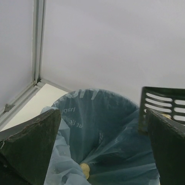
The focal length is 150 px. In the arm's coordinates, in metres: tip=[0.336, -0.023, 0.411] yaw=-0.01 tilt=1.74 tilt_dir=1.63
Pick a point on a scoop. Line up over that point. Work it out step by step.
Scoop: pixel (174, 106)
Where the gripper would land: (75, 162)
Error right in the picture: about 0.158 m
Error up in the picture: about 0.102 m
Picture right, in the arm's axes = (cos(yaw), sin(yaw)) = (cos(-0.01), sin(-0.01)) = (1.000, -0.010)
Picture up, in the arm's axes = (-sin(yaw), cos(yaw)) = (0.010, 1.000)
Move = error right * picture right + error up * picture up = 0.158 * (1.000, -0.010) + 0.102 * (0.010, 1.000) = (0.159, 0.100) m
Goal = tip + move = (0.336, -0.023) + (0.159, 0.100) = (0.495, 0.077) m
Distance to move = sqrt(0.159^2 + 0.100^2) = 0.188 m
Already lined up (within 0.02 m)? 0.188 >= 0.02, so no
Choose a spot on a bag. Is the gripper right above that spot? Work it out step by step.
Bag: pixel (105, 131)
Where the gripper would land: (75, 162)
Error right in the picture: about 0.090 m
Error up in the picture: about 0.157 m
Picture right, in the arm's axes = (cos(yaw), sin(yaw)) = (cos(-0.01), sin(-0.01)) = (1.000, -0.010)
Picture up, in the arm's axes = (-sin(yaw), cos(yaw)) = (0.010, 1.000)
Move = error right * picture right + error up * picture up = 0.090 * (1.000, -0.010) + 0.157 * (0.010, 1.000) = (0.092, 0.156) m
Goal = tip + move = (0.336, -0.023) + (0.092, 0.156) = (0.428, 0.133) m
Distance to move = sqrt(0.092^2 + 0.156^2) = 0.181 m
Lined up (within 0.02 m)? 0.181 >= 0.02, so no
